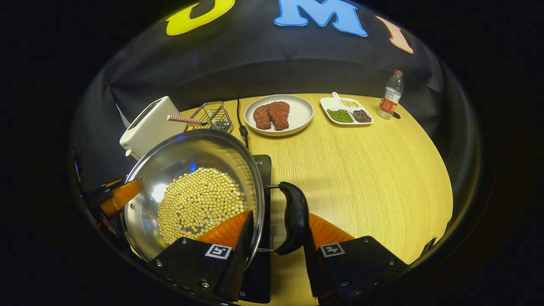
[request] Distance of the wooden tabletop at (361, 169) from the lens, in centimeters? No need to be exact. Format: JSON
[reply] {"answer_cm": 26}
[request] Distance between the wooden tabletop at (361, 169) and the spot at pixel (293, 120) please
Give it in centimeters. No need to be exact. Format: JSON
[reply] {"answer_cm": 24}
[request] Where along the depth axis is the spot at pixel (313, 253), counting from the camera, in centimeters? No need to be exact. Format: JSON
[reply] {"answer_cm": 6}
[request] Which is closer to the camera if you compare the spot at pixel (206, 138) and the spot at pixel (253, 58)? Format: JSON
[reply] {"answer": "spot at pixel (206, 138)"}
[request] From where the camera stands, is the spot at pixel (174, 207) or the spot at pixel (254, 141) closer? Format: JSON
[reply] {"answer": "spot at pixel (174, 207)"}
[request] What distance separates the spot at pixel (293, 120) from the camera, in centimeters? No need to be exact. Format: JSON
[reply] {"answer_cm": 39}
